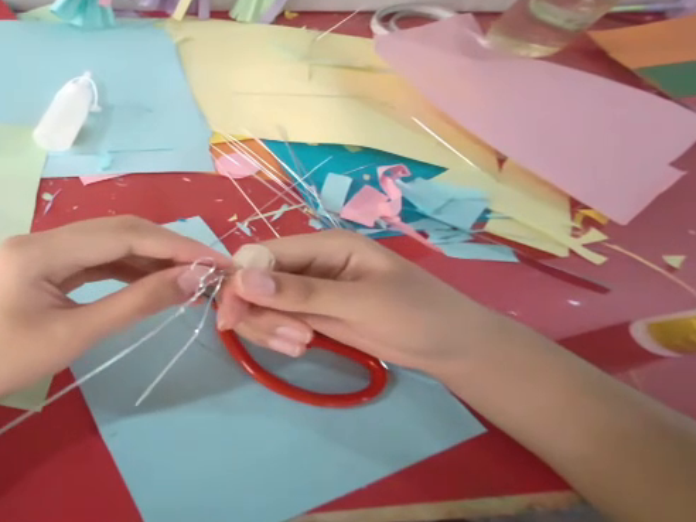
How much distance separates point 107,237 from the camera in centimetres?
14.9

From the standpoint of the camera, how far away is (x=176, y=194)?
305mm

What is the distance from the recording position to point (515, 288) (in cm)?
37.8

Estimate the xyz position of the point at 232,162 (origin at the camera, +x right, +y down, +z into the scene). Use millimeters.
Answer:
(-75, -96, 339)

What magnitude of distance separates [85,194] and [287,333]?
18.8 cm

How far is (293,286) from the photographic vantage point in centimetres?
18.9

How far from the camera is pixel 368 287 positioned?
20.5cm

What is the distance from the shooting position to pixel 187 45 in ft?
1.298

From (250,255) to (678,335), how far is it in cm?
26.6

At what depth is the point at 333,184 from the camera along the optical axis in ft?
1.181

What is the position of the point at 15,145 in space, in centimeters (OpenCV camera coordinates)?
(-22.0, -11.2, 26.6)

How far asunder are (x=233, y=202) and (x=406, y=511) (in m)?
0.236

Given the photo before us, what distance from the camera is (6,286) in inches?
5.10

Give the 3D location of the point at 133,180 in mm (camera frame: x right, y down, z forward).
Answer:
(-137, -75, 298)

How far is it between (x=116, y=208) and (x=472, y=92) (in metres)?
0.363

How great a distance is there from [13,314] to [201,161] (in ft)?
0.765

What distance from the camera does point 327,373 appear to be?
27.7 cm
